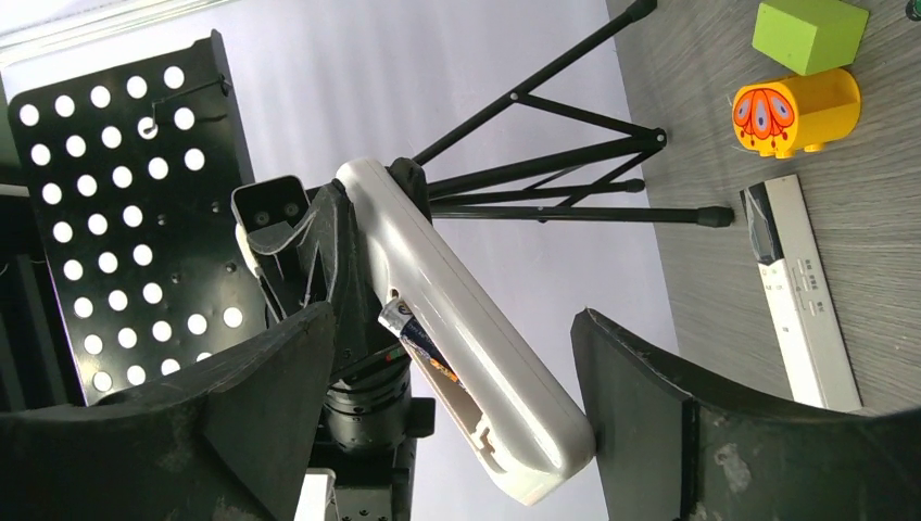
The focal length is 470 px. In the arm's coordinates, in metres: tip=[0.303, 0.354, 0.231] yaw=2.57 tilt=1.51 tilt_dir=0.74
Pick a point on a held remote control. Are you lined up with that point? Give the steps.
Held remote control: at (467, 315)
Spot straight below the gripper: (453, 315)
Error right in the picture ≈ -0.007 m (measured in the arm's xy plane; from this camera angle, the point appears right of the landing spot)
Error up in the picture ≈ 0.009 m
Picture right, in the arm's axes = (cos(yaw), sin(yaw)) = (cos(2.57), sin(2.57)) = (-0.841, 0.541)
Picture up, in the arm's axes = (-sin(yaw), cos(yaw)) = (-0.541, -0.841)
Move = error right × picture right + error up × picture up = -0.007 × (-0.841, 0.541) + 0.009 × (-0.541, -0.841) = (0.001, -0.011) m
Target = tip + move = (0.303, 0.354) + (0.001, -0.011) = (0.304, 0.343) m
Distance to move = √(0.001² + (-0.011)²) = 0.011 m
Lined up (within 0.02 m)? 0.011 < 0.02, so yes
